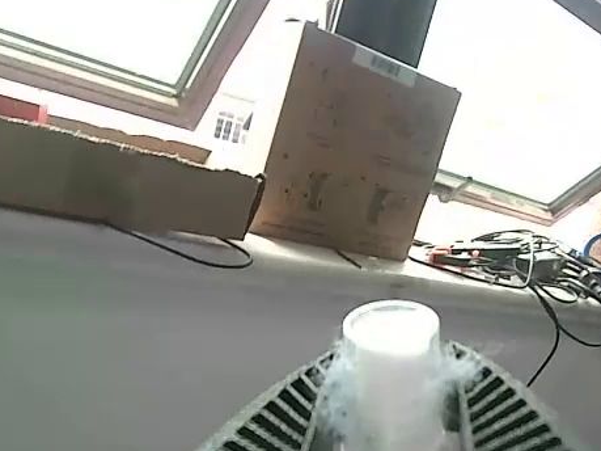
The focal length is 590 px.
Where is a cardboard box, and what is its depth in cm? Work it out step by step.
Pixel: (351, 126)
Endpoints: (311, 243), (372, 52)
Size in the image = √((372 − 311)² + (243 − 52)²) = 201 px
True size ≈ 19.6 cm
Depth = focal length × true size / size in the image = 590 × 19.6 / 201 = 57.5 cm
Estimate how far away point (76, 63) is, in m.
0.873
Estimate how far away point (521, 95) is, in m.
1.248
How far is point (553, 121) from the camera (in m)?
1.320
